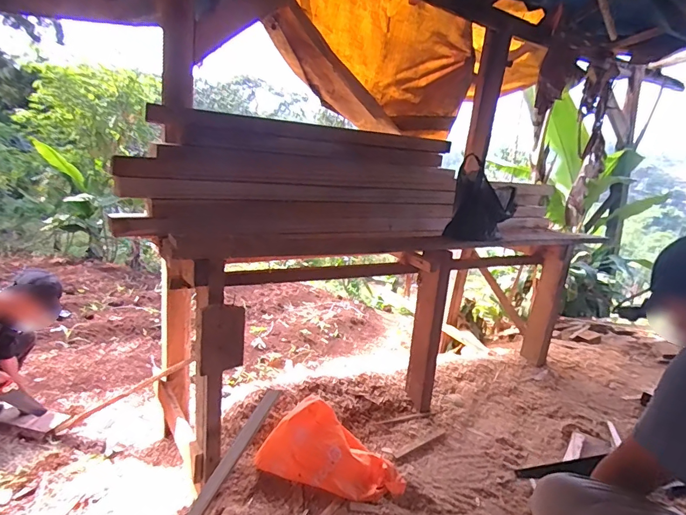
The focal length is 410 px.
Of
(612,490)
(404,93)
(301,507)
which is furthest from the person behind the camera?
(404,93)

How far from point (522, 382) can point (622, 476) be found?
113.3 centimetres

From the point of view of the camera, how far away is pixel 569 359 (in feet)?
7.309

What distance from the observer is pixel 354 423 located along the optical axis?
1547mm

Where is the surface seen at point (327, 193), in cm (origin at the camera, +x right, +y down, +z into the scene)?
(-6.0, -24.3, 157.1)

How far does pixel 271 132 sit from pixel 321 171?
0.914 ft

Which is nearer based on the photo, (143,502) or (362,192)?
(143,502)

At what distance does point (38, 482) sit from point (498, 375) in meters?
2.043

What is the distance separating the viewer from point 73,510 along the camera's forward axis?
137.9cm

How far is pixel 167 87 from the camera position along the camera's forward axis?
135.9 centimetres

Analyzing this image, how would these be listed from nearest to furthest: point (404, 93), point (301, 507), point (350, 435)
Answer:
point (301, 507), point (350, 435), point (404, 93)

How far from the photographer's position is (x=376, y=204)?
1.690 meters

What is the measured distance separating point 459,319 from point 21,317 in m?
2.465

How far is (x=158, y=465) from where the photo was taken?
1.526 meters

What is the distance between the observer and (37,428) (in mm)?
2158

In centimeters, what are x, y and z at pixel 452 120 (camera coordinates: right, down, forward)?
(61.0, -76.0, 230.2)

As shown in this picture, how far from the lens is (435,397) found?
1806mm

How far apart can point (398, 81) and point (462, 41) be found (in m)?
0.396

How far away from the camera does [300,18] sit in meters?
1.778

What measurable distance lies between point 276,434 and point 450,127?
1.795 meters

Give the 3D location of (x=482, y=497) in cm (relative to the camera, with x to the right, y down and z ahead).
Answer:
(43.6, 74.6, 128.9)

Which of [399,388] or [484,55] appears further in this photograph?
[484,55]

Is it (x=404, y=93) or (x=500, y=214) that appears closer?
(x=500, y=214)
